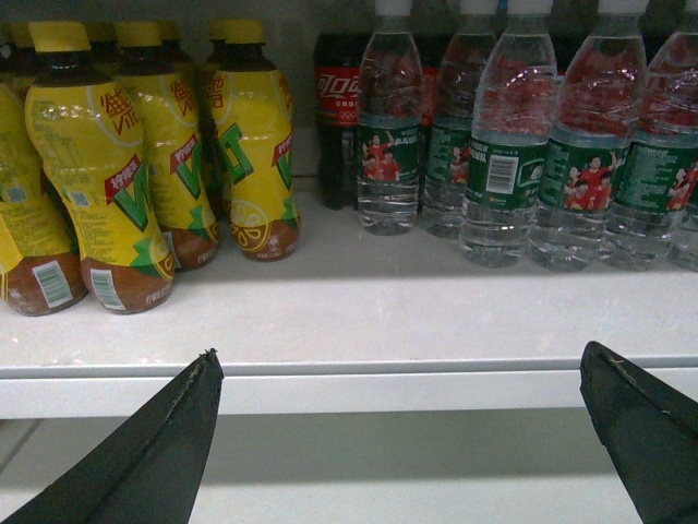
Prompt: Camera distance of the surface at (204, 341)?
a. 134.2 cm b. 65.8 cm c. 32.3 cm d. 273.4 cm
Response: c

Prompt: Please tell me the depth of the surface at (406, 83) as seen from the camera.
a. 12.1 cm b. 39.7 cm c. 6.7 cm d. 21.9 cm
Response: b

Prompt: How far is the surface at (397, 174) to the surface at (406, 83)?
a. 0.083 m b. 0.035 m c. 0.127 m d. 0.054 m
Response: a

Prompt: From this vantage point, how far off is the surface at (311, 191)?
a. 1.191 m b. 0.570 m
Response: b

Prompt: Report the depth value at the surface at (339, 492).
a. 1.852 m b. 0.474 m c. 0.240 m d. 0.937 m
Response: b

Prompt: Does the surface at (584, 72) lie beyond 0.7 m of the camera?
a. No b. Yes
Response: a

